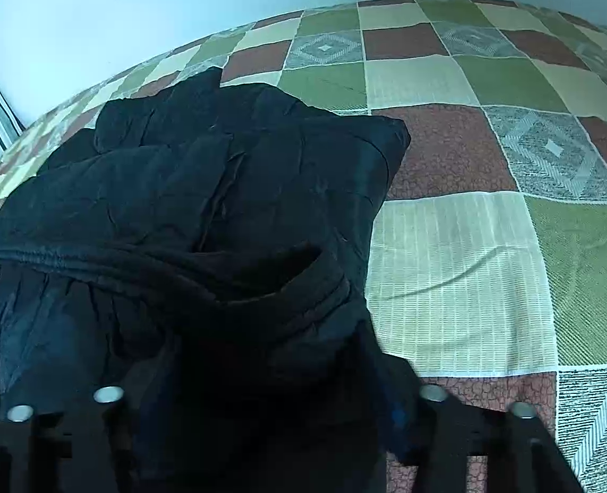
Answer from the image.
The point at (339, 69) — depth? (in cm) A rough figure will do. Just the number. 32
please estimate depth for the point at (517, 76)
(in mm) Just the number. 245
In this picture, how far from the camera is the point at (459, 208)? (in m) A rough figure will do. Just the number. 0.19
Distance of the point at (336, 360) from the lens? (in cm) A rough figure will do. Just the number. 12
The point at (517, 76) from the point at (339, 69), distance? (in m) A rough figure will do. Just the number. 0.20
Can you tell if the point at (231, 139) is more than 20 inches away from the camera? No.
